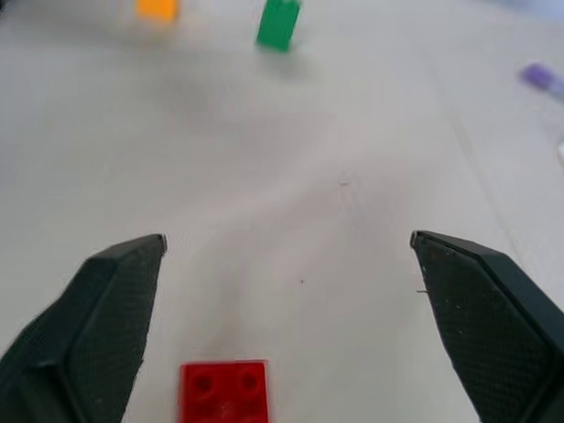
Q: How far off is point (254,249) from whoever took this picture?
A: 20.4 centimetres
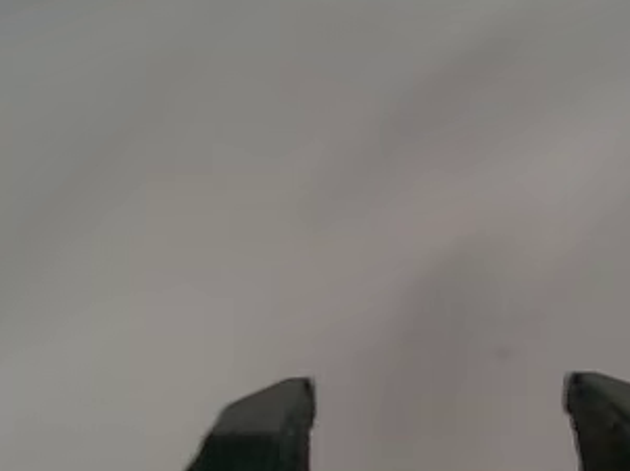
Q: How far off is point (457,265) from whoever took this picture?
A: 15.6 centimetres
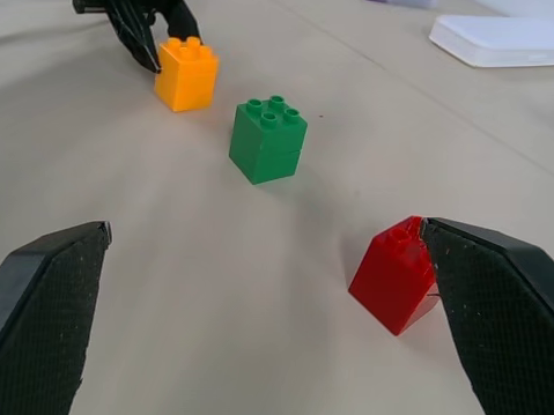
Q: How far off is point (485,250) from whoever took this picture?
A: 8.2 centimetres
